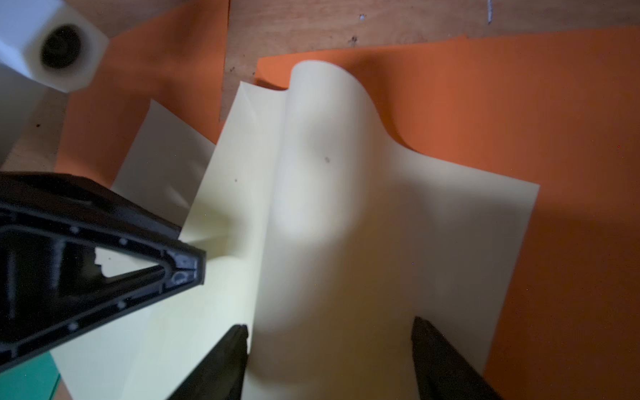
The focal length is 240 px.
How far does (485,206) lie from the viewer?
9.5 centimetres

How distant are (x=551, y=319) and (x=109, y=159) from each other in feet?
0.922

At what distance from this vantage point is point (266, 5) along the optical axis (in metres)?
0.157

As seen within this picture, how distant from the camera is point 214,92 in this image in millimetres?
162

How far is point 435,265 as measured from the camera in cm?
9.6

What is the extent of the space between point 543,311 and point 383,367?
2.35 inches

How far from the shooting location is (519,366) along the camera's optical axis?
0.276 feet

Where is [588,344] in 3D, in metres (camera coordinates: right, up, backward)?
(0.089, -0.045, -0.079)

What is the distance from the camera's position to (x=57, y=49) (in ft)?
0.353

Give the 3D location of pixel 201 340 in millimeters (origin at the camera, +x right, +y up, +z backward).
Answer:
(-65, -72, -134)

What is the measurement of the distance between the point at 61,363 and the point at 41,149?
189 mm

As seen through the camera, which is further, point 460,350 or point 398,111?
point 398,111

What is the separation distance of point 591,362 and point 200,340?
0.166 meters

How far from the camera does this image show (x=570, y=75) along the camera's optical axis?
3.58 inches

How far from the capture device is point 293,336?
0.277ft

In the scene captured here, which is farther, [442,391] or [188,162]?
[188,162]
